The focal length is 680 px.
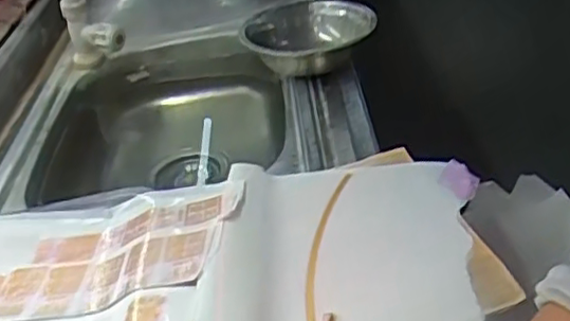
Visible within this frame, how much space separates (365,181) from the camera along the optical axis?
23.97 inches

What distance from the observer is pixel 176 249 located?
21.84 inches

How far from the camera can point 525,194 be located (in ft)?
3.721

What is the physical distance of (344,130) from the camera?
2.279 feet

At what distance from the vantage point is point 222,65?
105.6cm

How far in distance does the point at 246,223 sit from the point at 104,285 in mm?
126

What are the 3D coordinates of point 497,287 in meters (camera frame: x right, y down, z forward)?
(0.148, 0.088, 0.472)

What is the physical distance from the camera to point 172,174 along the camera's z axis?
82.7 centimetres

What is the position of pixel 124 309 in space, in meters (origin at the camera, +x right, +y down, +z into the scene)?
(-0.121, 0.113, 0.523)

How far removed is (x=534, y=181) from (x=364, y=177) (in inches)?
25.07

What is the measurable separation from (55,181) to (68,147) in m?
0.048

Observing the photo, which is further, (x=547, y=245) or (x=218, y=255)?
(x=547, y=245)

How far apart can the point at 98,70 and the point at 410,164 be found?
59.1 centimetres

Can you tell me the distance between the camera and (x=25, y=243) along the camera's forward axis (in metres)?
0.648

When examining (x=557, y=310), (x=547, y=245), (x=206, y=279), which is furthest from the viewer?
(x=547, y=245)

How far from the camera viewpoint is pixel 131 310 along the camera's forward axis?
1.647 ft

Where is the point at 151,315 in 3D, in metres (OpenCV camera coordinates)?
(-0.095, 0.110, 0.494)

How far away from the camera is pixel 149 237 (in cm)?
57.6

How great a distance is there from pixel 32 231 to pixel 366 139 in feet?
1.084

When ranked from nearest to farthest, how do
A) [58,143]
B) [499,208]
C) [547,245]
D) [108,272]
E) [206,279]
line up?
[206,279]
[108,272]
[58,143]
[547,245]
[499,208]

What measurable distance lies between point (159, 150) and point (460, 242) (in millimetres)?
546

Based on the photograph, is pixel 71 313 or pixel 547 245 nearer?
pixel 71 313

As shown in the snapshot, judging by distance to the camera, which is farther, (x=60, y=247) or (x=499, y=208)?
(x=499, y=208)
